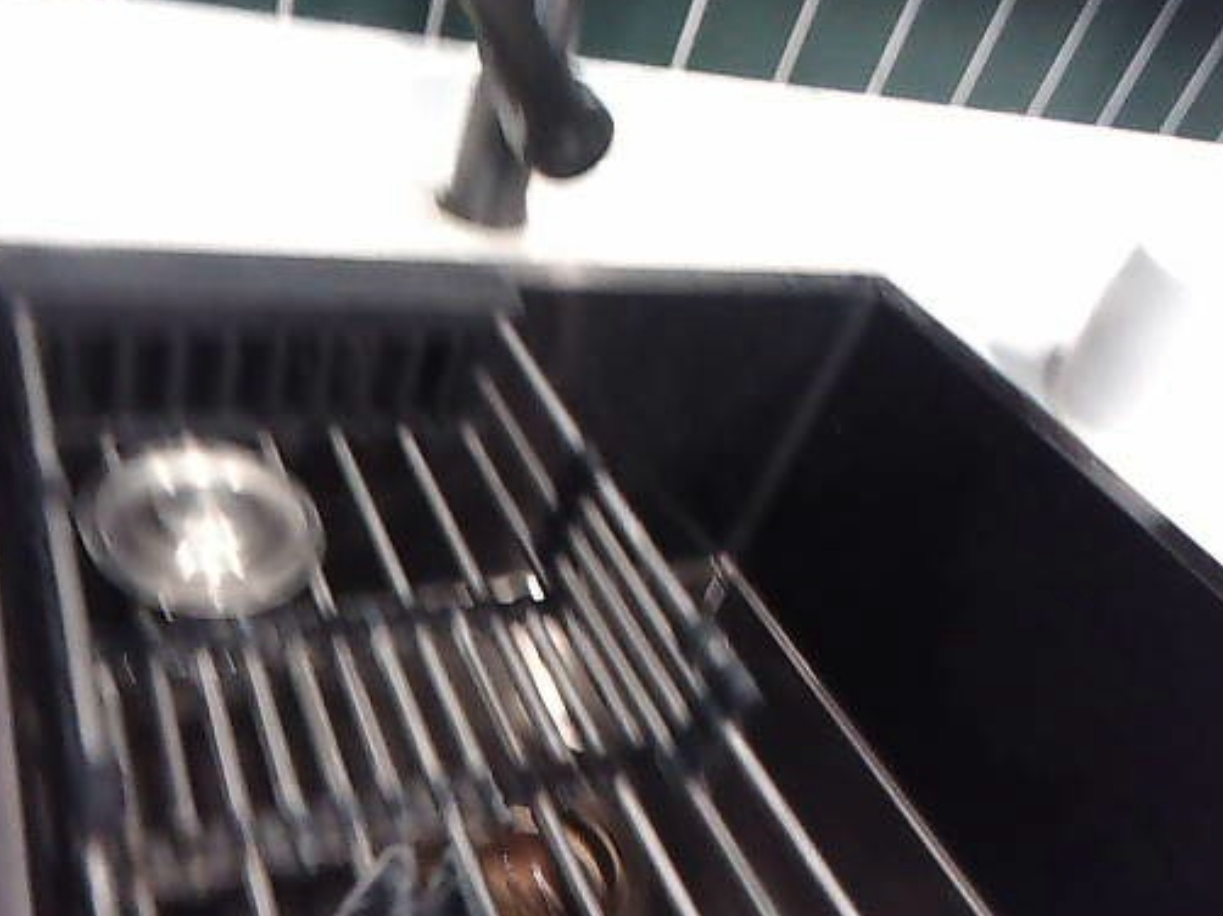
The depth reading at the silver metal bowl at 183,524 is 40 cm.
